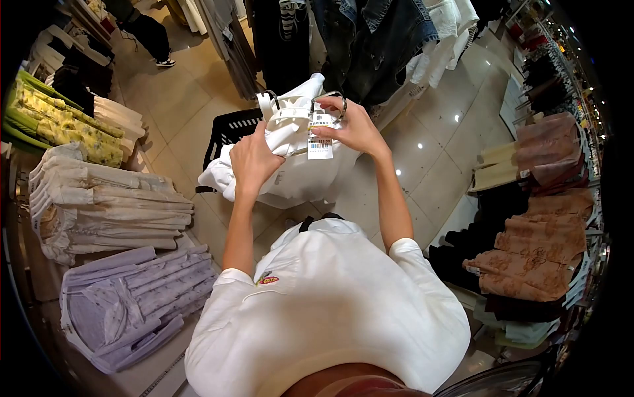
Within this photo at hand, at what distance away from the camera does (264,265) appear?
0.415 m

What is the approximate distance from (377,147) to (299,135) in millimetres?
150

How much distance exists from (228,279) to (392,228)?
1.085 feet

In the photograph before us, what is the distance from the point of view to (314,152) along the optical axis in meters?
0.371

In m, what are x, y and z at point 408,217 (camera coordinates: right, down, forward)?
(0.200, 0.061, 0.363)

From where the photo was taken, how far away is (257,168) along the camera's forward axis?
1.084 ft

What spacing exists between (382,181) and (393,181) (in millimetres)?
21

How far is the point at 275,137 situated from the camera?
1.155 ft

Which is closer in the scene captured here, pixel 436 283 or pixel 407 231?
pixel 436 283

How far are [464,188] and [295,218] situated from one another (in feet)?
4.838

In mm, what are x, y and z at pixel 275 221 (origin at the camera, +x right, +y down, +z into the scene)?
(-220, 243, 1404)

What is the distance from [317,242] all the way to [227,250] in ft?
0.589

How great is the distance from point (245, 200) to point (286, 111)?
0.535ft

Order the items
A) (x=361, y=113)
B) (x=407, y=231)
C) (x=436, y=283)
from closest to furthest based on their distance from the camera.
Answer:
(x=436, y=283) → (x=361, y=113) → (x=407, y=231)

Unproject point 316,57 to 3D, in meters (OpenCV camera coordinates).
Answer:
(0.042, -0.565, 0.762)

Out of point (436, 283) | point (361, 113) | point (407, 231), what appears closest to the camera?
point (436, 283)

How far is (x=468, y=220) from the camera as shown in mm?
1362

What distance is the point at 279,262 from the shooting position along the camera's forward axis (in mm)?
395

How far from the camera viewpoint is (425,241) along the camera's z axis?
1.461 metres

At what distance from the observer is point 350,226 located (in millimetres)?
577

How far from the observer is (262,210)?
132.6cm

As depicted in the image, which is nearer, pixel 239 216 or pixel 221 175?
pixel 239 216
